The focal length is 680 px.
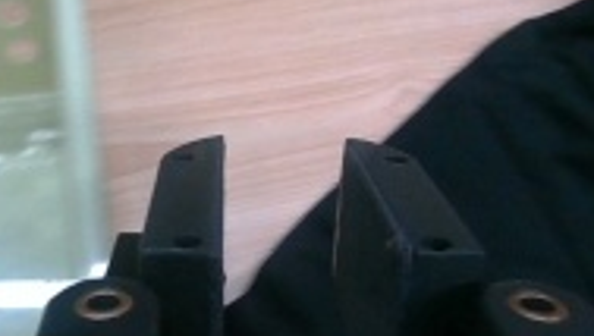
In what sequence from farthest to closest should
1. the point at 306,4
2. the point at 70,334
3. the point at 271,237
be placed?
the point at 306,4 → the point at 271,237 → the point at 70,334

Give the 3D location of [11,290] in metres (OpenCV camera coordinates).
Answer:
(-0.082, 0.035, 0.187)

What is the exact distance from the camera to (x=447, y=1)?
26.2cm

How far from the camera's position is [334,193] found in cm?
21.7

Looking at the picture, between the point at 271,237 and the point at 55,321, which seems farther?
the point at 271,237

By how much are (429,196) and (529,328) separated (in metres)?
0.025

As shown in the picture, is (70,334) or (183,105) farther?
(183,105)

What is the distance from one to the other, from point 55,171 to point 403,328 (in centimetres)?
15.5

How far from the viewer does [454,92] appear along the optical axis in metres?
0.243

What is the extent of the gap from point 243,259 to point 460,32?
119 mm

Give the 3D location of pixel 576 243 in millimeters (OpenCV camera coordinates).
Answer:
(85, 23, 220)

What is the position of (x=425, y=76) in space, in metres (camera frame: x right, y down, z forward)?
(0.044, -0.032, 0.244)

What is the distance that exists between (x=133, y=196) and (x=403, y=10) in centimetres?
12.2

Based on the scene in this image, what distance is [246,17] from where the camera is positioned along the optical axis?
24.7cm

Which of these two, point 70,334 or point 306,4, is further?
point 306,4

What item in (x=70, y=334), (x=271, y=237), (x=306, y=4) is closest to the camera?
(x=70, y=334)

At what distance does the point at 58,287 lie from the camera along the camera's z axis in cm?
18.9

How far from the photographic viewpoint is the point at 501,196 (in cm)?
22.5

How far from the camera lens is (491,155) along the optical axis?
232 mm

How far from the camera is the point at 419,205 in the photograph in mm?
88

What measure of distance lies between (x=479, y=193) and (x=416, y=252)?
153mm

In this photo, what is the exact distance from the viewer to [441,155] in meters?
0.229

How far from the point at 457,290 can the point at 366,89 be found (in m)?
0.165
